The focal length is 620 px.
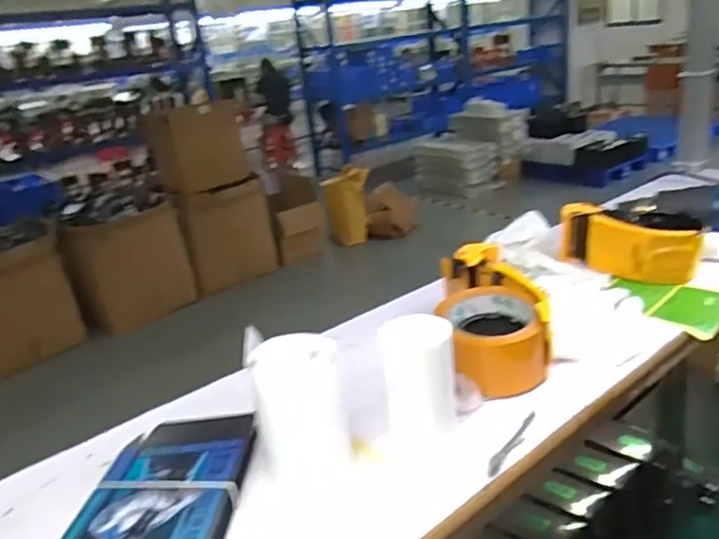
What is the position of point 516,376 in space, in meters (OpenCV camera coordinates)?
(0.142, 0.097, 0.554)

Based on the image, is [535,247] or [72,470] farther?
[535,247]

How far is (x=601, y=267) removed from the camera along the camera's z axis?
2.475ft

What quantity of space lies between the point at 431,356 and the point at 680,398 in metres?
1.00

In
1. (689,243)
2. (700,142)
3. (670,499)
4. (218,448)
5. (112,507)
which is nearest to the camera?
(112,507)

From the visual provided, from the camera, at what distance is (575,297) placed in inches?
26.44

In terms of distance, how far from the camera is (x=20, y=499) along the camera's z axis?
496mm

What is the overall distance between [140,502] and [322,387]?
0.15 meters

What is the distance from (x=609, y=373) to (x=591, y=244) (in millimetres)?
233

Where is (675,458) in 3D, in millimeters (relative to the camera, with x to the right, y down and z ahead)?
(504, 301, 967)

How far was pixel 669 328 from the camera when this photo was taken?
620 millimetres

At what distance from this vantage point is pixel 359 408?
1.606 feet

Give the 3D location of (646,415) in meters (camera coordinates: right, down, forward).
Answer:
(0.591, 0.301, 1.249)

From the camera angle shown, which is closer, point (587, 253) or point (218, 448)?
point (218, 448)

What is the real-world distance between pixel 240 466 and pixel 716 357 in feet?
3.96

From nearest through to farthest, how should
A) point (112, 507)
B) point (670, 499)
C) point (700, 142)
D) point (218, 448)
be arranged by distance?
point (112, 507) → point (218, 448) → point (670, 499) → point (700, 142)

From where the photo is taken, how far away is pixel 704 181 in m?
1.09

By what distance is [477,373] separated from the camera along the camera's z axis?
1.819 feet

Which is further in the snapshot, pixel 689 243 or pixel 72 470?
pixel 689 243

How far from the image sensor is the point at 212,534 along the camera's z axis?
42.0 cm

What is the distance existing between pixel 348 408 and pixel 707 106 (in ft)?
3.03

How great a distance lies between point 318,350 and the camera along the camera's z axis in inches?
18.40

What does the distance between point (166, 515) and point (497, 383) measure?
0.965ft
